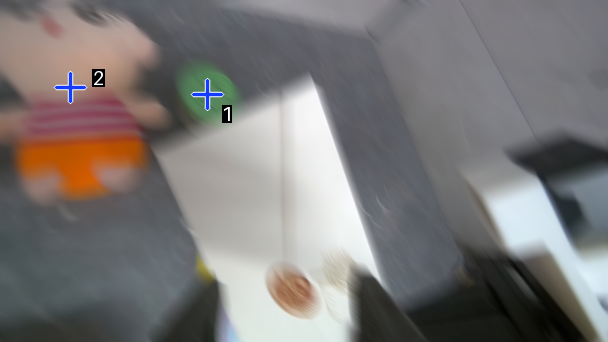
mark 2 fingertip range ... 24.7 cm
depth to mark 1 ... 30.7 cm
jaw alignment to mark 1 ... 9.7 cm left; 0.2 cm up
